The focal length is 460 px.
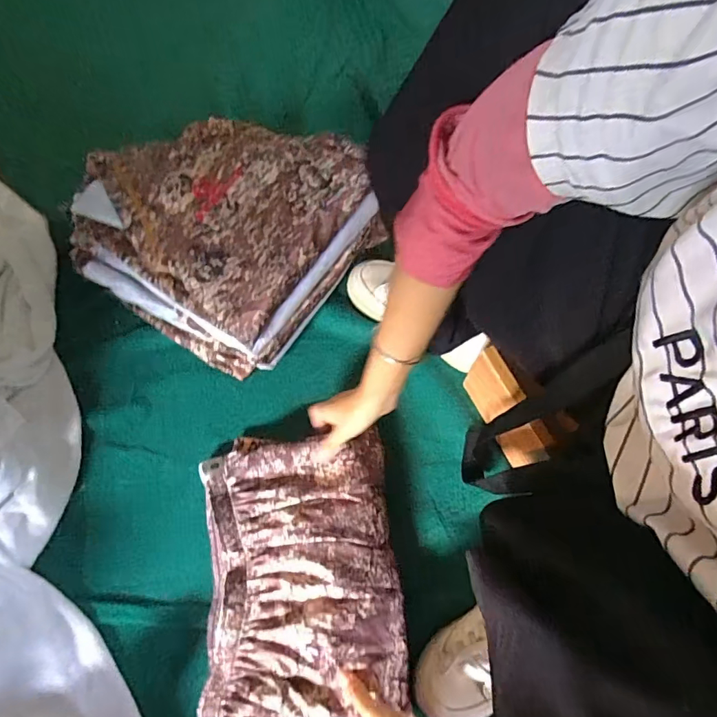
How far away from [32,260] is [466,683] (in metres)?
0.81

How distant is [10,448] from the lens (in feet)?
1.74

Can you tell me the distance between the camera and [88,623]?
1.650 feet

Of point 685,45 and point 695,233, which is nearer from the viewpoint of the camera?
point 685,45

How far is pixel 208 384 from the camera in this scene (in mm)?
667

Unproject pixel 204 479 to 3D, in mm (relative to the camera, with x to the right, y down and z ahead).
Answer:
(-202, 161, 575)

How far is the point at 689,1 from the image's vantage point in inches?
7.94

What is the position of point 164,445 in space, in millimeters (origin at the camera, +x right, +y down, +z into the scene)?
(-272, 124, 620)

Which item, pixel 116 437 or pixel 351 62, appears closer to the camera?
pixel 116 437

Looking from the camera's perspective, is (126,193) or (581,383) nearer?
(581,383)

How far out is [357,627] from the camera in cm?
47.5

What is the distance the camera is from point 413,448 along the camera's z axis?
25.06 inches

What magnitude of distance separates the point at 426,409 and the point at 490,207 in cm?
35.3

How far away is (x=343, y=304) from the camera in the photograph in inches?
28.28

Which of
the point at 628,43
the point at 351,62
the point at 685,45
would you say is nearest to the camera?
the point at 685,45

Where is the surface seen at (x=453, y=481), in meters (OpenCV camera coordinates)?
(0.126, 0.169, 0.610)

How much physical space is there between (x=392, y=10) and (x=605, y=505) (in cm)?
107.0

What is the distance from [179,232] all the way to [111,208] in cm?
12.9

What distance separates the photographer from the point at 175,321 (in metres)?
0.66

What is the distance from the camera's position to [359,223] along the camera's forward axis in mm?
653

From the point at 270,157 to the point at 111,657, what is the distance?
0.65 metres

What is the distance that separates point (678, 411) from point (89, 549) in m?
0.63

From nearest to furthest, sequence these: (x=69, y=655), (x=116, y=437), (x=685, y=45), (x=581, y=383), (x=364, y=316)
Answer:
(x=685, y=45) → (x=581, y=383) → (x=69, y=655) → (x=116, y=437) → (x=364, y=316)
